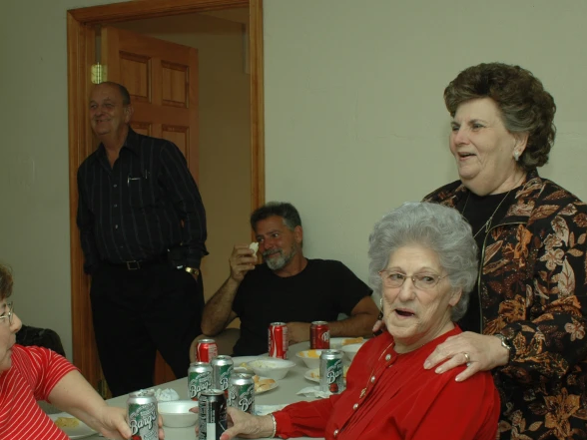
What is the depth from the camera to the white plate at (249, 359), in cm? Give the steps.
Edges: (232, 359), (267, 356)
Real size parallel to the image plane ≈ 11.6 cm
Size in the image = √((267 − 232)² + (359 − 356)²) = 35 px
Focal length ≈ 820 px
Depth = focal length × real size ÷ size in the image = 820 × 11.6 ÷ 35 = 271.8 cm
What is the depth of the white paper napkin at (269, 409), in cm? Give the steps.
Edges: (254, 406), (287, 405)
Real size parallel to the image plane ≈ 8.2 cm
Size in the image = √((287 − 254)² + (406 − 405)²) = 33 px
Depth = focal length × real size ÷ size in the image = 820 × 8.2 ÷ 33 = 203.8 cm
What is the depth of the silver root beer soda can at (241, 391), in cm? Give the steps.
Edges: (245, 372), (244, 412)
Real size parallel to the image plane ≈ 9.4 cm
Size in the image = √((245 − 244)² + (412 − 372)²) = 40 px
Depth = focal length × real size ÷ size in the image = 820 × 9.4 ÷ 40 = 192.7 cm
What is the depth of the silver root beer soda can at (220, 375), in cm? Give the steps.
Edges: (222, 355), (222, 390)
Real size parallel to the image plane ≈ 9.2 cm
Size in the image = 390 − 355 = 35 px
Depth = focal length × real size ÷ size in the image = 820 × 9.2 ÷ 35 = 215.5 cm
